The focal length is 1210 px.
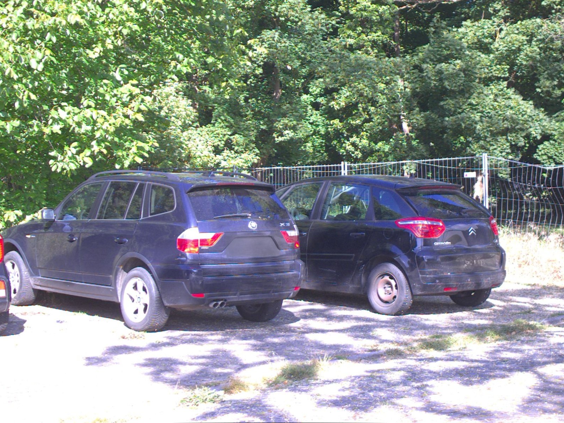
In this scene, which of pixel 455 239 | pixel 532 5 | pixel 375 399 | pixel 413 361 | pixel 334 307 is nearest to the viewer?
pixel 375 399

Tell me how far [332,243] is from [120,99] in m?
6.11

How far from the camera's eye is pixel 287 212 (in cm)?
1285

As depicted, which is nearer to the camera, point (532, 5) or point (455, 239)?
point (455, 239)

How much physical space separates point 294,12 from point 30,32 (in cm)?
1738

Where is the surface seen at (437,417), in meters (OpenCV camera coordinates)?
(1.06, 1.39, 8.23)

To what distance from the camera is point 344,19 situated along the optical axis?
44.3 metres

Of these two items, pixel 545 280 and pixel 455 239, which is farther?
pixel 545 280

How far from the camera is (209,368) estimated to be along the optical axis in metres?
10.4

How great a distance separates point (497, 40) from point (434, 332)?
2839cm

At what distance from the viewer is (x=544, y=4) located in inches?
1651

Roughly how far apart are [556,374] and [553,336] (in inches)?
120

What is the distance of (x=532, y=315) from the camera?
14.8 meters

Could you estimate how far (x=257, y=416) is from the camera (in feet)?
27.4

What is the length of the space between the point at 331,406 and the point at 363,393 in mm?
594

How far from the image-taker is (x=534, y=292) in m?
17.7

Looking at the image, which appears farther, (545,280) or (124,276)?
(545,280)

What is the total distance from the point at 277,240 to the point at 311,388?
3.18 m

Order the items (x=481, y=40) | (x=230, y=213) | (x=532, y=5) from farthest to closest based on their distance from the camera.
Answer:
(x=532, y=5) → (x=481, y=40) → (x=230, y=213)

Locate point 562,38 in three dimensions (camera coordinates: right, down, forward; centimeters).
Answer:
(887, -543, 3825)

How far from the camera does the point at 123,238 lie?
497 inches

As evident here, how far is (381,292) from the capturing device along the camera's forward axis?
14.5m

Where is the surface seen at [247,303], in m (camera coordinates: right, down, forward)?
(-0.35, 0.93, 12.32)
